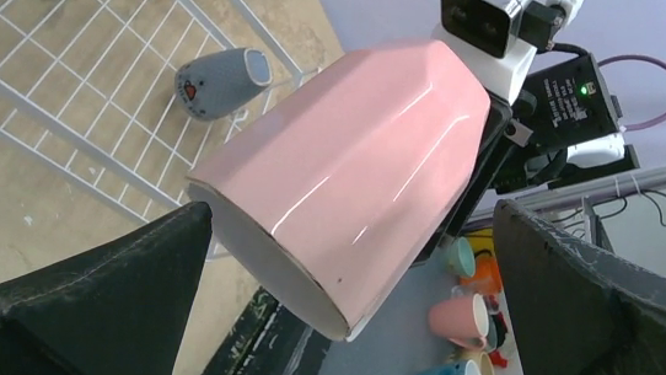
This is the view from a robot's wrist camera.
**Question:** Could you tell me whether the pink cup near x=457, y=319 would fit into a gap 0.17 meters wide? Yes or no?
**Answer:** yes

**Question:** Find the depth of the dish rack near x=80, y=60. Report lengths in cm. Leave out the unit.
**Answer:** 46.6

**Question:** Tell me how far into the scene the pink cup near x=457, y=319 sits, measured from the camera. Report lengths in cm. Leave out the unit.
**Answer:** 94.3

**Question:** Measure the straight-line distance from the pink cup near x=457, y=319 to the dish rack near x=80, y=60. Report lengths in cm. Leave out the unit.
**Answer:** 79.0

